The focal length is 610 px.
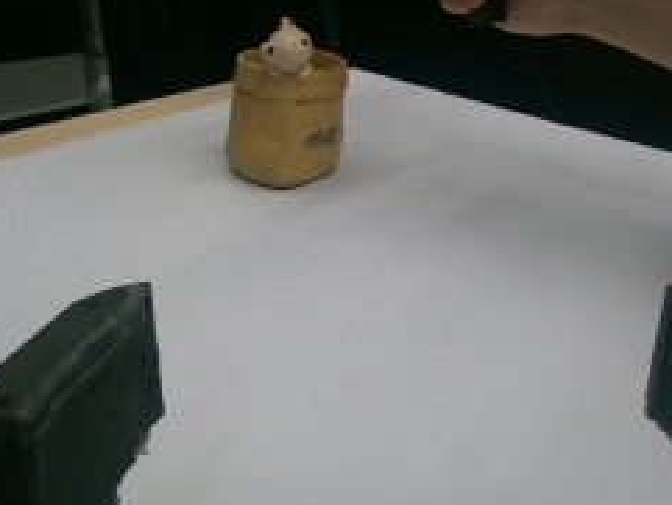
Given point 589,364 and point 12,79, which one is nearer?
point 589,364

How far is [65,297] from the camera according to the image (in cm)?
29.2

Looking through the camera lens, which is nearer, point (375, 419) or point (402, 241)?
point (375, 419)

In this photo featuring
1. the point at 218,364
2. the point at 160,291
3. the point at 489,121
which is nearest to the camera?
the point at 218,364

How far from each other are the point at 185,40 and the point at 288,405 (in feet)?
7.660

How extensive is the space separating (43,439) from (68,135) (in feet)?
1.700

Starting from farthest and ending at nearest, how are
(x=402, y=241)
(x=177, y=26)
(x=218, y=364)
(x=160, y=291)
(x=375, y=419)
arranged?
(x=177, y=26) > (x=402, y=241) > (x=160, y=291) > (x=218, y=364) > (x=375, y=419)

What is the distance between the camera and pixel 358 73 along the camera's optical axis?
0.676 m

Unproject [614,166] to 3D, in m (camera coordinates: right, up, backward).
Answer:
(0.235, 0.073, -0.507)

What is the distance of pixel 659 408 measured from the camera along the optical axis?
0.095 meters

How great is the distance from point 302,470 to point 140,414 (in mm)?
135

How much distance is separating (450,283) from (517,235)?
8.2 cm

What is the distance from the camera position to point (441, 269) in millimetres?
342

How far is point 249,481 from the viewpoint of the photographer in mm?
209

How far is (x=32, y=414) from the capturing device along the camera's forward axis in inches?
2.54

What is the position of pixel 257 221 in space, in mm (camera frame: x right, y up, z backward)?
(-47, 18, -372)

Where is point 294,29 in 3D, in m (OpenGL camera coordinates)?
(-0.025, 0.134, -0.371)

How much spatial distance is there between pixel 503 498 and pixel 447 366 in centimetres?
7.0

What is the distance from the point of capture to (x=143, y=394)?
9.2 cm

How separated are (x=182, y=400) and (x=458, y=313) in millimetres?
143

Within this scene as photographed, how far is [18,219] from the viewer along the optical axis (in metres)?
0.353

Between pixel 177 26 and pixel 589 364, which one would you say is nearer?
pixel 589 364

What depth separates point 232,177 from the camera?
0.423m
